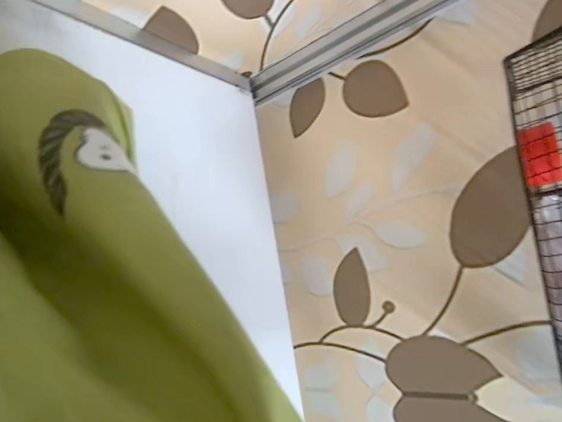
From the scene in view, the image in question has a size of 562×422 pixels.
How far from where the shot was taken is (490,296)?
1.742ft

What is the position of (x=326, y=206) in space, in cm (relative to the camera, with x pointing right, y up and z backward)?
(6.5, 0.2, -64.2)

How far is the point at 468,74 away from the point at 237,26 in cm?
29.1

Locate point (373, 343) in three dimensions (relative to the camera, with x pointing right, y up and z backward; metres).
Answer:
(0.132, -0.185, -0.598)

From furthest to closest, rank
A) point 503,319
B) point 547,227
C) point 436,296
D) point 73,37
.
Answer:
point 436,296
point 503,319
point 547,227
point 73,37

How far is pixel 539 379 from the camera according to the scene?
0.501 m

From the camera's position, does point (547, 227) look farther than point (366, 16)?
No

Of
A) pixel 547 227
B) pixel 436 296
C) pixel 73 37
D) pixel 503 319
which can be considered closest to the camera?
pixel 73 37

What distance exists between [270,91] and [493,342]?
455 mm

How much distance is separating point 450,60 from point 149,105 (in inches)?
15.03

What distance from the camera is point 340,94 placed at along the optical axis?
638mm

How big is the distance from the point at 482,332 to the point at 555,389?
8.8 centimetres

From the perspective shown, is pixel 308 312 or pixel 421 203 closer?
pixel 421 203

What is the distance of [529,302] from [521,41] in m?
0.280

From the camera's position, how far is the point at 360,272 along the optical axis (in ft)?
2.008

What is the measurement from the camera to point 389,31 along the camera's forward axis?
1.943 feet

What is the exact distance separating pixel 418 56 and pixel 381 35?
0.185ft

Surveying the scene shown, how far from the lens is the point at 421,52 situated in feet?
1.917

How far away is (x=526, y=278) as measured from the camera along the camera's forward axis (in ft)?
1.687

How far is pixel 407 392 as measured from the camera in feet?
1.873

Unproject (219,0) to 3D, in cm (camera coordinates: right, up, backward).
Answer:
(-7.5, 22.3, -47.6)

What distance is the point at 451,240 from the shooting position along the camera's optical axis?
1.822 feet
